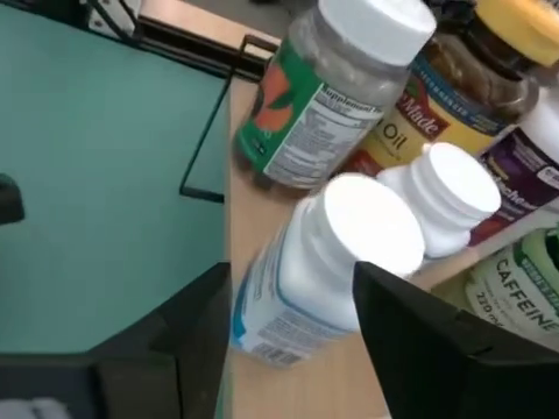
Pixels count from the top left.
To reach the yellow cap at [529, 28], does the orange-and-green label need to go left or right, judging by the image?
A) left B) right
B
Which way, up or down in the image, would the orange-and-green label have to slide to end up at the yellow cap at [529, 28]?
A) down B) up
B
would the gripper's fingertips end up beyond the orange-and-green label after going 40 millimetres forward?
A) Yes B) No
B
